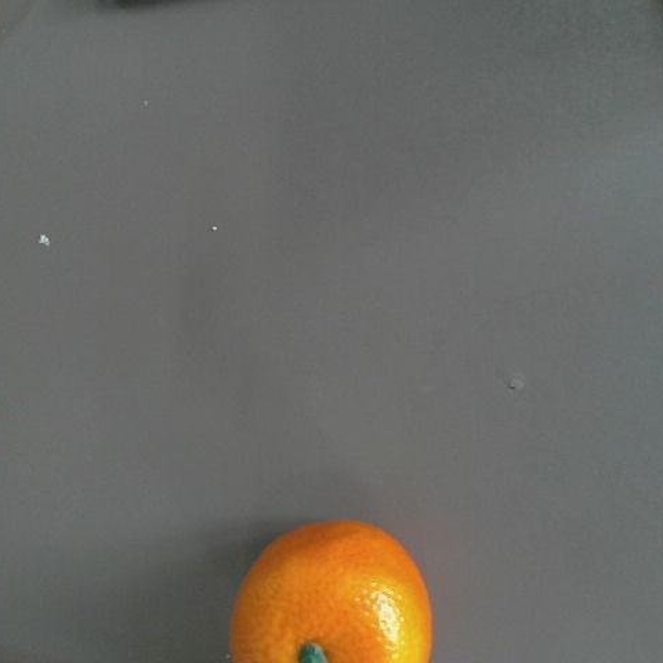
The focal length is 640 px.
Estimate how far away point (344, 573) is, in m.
0.212
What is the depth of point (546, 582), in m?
0.245
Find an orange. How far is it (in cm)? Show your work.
Location: (333, 593)
Edges: (239, 591), (426, 591)
Apparent size = 426 - 239 = 187 px
True size ≈ 6.6 cm
Depth = focal length × true size / apparent size = 640 × 6.6 / 187 = 22.6 cm
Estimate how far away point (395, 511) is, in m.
0.258
